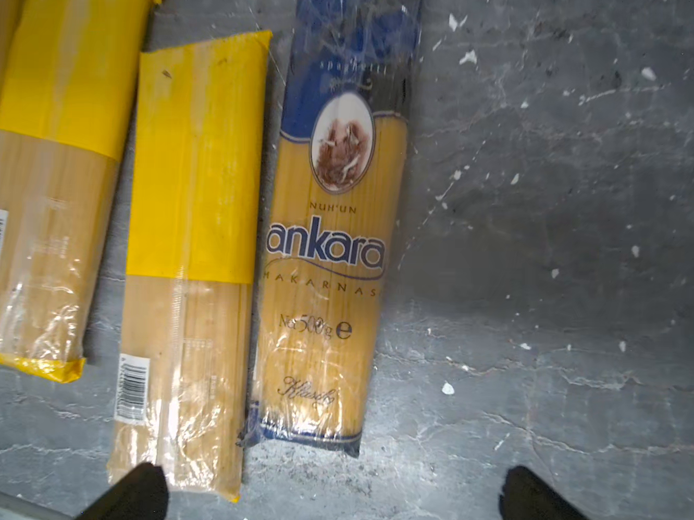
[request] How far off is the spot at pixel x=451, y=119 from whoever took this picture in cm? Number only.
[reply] 23.8
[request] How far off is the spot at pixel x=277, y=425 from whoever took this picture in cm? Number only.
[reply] 19.7
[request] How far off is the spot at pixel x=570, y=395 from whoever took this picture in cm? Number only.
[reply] 22.3
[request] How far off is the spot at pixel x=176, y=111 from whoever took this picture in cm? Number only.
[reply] 21.8
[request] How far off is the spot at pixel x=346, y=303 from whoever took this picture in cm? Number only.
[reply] 20.1
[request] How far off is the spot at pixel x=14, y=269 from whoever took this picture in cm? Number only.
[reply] 21.3
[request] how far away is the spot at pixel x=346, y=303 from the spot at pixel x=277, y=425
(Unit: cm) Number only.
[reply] 7.7
